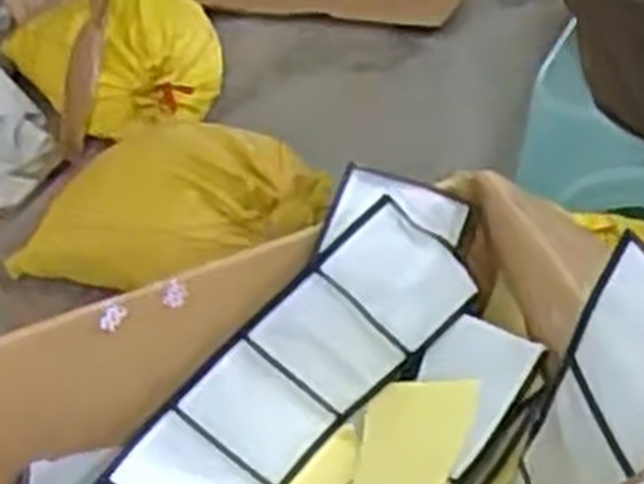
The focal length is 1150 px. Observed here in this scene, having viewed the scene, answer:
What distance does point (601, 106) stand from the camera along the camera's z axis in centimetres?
92.7

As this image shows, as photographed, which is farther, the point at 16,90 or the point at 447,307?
the point at 16,90

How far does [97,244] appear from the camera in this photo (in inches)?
59.62

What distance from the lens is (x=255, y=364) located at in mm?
748

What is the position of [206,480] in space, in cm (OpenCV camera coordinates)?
(-7.4, 15.3, 75.5)

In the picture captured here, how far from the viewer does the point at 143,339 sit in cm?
72.4

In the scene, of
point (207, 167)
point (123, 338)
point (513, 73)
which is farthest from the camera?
point (513, 73)

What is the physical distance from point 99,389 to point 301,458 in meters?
0.14

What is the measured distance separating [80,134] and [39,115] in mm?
92

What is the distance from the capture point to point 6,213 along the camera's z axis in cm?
172.1

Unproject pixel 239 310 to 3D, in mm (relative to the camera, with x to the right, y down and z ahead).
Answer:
(-52, 43, 731)

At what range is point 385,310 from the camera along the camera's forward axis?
74.3cm

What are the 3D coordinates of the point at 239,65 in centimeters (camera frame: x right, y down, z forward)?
(-13.9, -29.8, 194.9)

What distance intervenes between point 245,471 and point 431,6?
1.39 meters

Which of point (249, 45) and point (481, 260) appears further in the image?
point (249, 45)

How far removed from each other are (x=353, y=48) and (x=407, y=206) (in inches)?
48.63

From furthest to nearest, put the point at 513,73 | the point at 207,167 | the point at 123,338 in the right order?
the point at 513,73, the point at 207,167, the point at 123,338

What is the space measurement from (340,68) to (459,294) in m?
1.21

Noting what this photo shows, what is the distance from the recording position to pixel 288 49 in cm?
193.7

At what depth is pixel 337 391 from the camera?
2.491ft

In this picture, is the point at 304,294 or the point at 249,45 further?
the point at 249,45

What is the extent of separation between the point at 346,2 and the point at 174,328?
1.44m

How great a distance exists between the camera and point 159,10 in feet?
6.22
